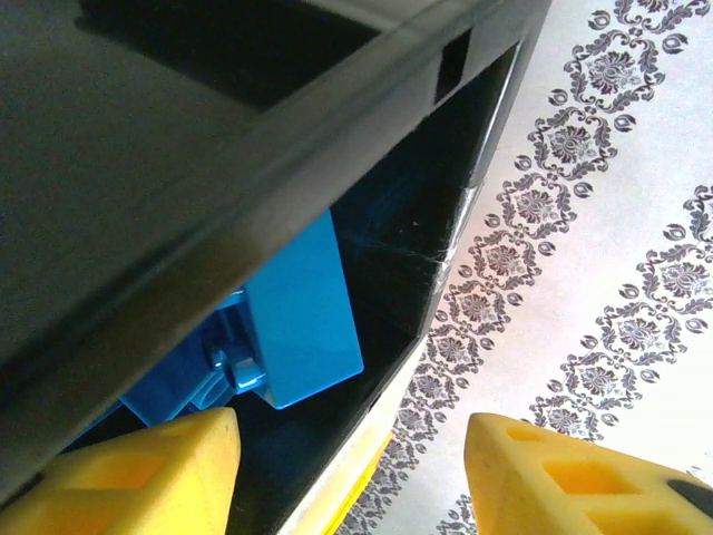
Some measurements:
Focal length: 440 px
distance from camera to pixel (633, 198) (centimeters)	36
distance from camera to pixel (133, 511) (centimeters)	6
distance from camera to pixel (548, 184) (centimeters)	39
distance from camera to pixel (292, 251) (centimeters)	10
distance from camera to pixel (425, 516) (centimeters)	58
distance from camera to pixel (256, 514) (centimeters)	12
pixel (566, 429) depth estimate (centimeters)	44
